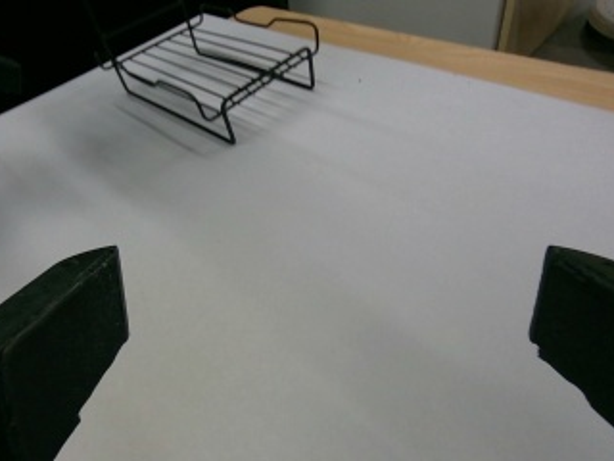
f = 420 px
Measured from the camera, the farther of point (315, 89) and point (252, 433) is point (315, 89).
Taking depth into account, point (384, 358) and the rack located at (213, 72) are 15 inches apart.
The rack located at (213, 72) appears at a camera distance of 19 inches.
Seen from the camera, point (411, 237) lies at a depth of 11 inches.
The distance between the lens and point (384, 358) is 9 inches.
